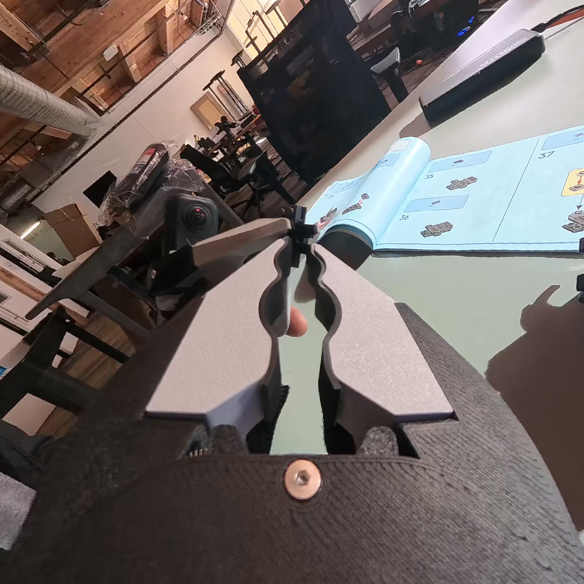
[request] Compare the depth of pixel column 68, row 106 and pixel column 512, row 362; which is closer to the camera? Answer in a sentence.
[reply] Comparing pixel column 68, row 106 and pixel column 512, row 362, the smaller distance from the camera belongs to pixel column 512, row 362.
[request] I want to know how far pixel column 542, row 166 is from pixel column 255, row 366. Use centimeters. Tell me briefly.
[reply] Straight-line distance, pixel column 542, row 166 to pixel column 255, row 366: 26cm.
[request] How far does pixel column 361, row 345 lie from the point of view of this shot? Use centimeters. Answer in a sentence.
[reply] The photo places pixel column 361, row 345 at a depth of 8cm.
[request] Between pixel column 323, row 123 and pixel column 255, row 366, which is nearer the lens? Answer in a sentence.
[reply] Of pixel column 255, row 366 and pixel column 323, row 123, the camera is closer to pixel column 255, row 366.
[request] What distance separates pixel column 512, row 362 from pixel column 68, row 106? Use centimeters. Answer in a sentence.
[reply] Pixel column 512, row 362 and pixel column 68, row 106 are 597cm apart.
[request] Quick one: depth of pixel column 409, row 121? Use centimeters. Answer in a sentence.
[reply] From the viewpoint of this photo, pixel column 409, row 121 is 42cm away.
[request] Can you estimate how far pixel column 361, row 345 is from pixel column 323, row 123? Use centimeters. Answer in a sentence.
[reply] A straight line from pixel column 323, row 123 to pixel column 361, row 345 would be 138cm long.
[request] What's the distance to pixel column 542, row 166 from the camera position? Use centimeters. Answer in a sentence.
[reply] From the lens, pixel column 542, row 166 is about 21cm away.
